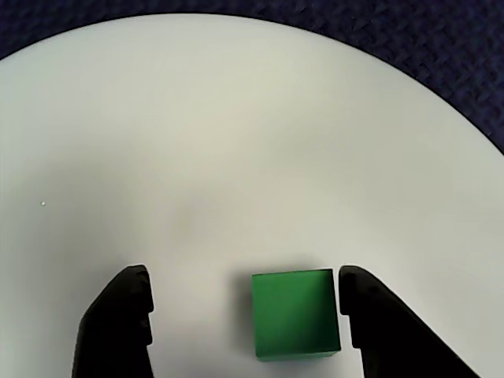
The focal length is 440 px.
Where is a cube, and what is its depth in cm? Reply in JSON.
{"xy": [294, 302], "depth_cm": 10.7}
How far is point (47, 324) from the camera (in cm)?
11.1
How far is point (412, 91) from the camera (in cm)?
13.0
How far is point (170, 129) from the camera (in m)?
0.13
